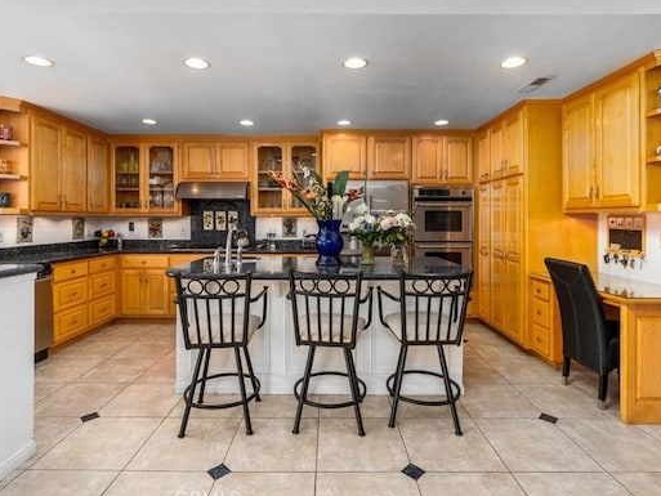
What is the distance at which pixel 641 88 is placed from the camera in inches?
118

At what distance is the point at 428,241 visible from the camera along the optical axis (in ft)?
16.4

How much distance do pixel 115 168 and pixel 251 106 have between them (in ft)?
8.10

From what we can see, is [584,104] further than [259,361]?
Yes

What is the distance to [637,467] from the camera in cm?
221

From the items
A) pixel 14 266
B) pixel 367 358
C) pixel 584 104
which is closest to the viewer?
pixel 14 266

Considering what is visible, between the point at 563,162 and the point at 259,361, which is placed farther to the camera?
the point at 563,162

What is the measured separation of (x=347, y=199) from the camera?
3306mm

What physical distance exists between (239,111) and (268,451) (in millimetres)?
3157

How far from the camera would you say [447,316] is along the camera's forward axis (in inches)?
112

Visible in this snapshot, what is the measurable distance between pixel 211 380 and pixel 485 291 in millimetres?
3335

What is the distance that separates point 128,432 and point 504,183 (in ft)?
13.1

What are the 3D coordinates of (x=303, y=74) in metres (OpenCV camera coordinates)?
(-0.21, -1.31, 3.10)

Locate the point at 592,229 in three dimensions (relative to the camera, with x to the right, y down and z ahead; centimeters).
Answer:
(240, -17, 397)

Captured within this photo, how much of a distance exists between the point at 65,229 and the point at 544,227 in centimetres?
521

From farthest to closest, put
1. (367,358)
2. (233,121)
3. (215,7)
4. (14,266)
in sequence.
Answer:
(233,121), (367,358), (14,266), (215,7)

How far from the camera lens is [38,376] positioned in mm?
3220

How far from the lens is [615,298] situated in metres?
2.71

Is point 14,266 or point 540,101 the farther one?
point 540,101

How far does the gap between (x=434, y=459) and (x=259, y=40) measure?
261cm

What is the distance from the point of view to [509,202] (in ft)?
13.9

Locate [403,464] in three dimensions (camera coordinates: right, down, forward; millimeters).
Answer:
(374, 1118, 2160)

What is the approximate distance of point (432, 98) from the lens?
3.76 metres
